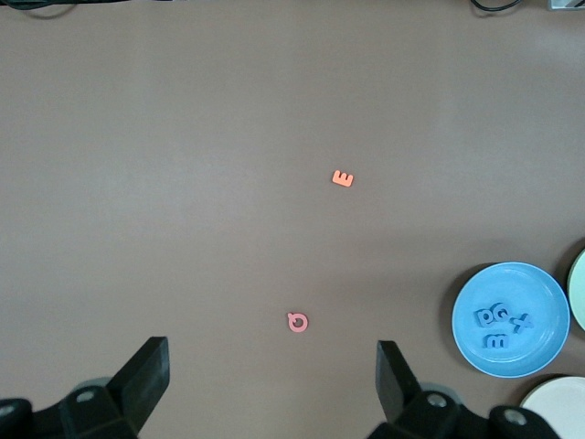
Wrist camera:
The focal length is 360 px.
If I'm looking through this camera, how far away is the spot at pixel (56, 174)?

About 61.0 centimeters

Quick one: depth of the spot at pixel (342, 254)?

About 61.5 centimeters

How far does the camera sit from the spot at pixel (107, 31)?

About 60.0 centimeters

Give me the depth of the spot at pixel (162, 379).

About 14.4 centimeters

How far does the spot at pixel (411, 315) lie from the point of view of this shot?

About 61.9 centimeters

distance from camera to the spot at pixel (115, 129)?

About 60.7 centimeters

